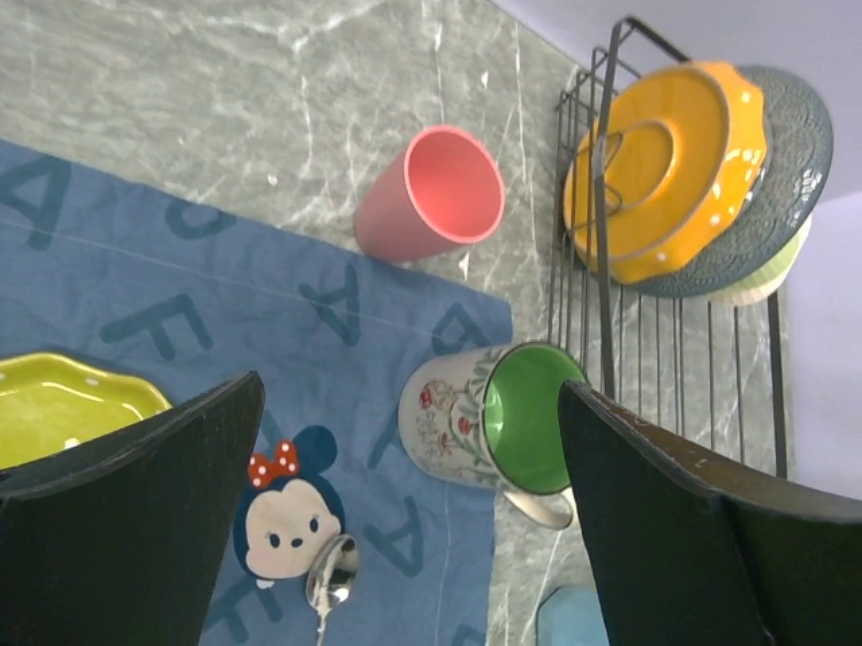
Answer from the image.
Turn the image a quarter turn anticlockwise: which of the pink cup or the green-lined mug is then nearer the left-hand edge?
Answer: The pink cup
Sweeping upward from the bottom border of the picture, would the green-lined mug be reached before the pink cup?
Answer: Yes
